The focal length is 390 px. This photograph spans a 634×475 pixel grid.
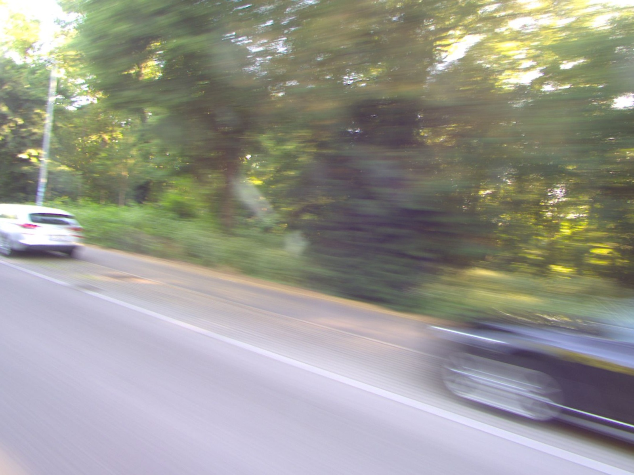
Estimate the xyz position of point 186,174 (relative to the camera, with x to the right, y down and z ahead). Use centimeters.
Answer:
(-517, -240, 1597)

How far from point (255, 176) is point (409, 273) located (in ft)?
91.3

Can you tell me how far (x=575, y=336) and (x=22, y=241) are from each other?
13.0 m

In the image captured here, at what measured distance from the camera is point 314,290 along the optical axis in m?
10.8

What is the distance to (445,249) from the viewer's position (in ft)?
31.6

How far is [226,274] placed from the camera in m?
12.5

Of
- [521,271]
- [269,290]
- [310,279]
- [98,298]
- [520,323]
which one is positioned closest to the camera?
[520,323]

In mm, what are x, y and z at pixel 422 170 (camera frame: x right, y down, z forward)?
(2491, -1520, 9145)

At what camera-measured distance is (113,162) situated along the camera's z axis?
28644 millimetres

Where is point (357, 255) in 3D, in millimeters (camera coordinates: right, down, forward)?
(1077, 454, 10290)

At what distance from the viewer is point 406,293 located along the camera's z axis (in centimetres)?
939

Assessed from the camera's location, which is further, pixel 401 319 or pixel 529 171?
pixel 401 319

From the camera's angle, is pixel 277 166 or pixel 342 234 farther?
pixel 277 166

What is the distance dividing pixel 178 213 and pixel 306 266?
9983 millimetres

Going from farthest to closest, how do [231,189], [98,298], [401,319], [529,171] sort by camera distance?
[231,189] → [401,319] → [98,298] → [529,171]

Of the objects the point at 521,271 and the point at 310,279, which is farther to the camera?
the point at 521,271

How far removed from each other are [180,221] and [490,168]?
42.7ft

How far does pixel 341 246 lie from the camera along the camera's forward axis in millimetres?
10711

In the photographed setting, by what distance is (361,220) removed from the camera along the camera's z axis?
9928 millimetres

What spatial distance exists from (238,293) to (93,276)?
3640 millimetres

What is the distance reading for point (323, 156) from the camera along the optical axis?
10.1 m

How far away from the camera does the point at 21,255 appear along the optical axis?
12.4 m

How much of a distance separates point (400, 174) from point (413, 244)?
1.82 m
